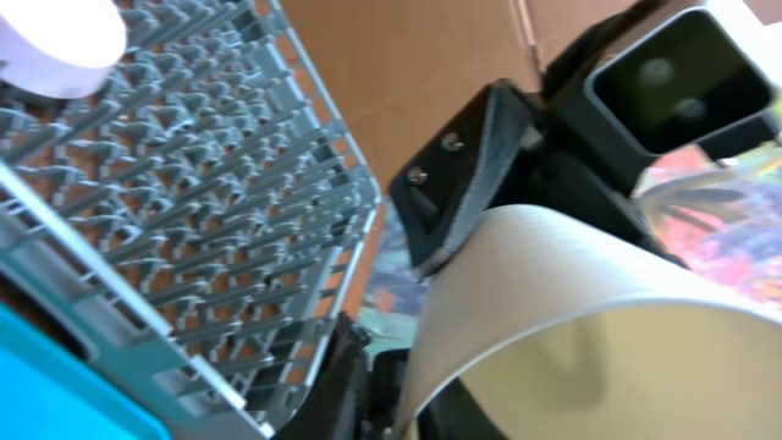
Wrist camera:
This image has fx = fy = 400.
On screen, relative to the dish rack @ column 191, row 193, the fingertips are lower.
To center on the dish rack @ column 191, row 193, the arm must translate left.
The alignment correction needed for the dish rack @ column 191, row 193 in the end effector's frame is 22.9 cm left and 9.7 cm down.
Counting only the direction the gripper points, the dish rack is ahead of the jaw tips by 34.5 cm.
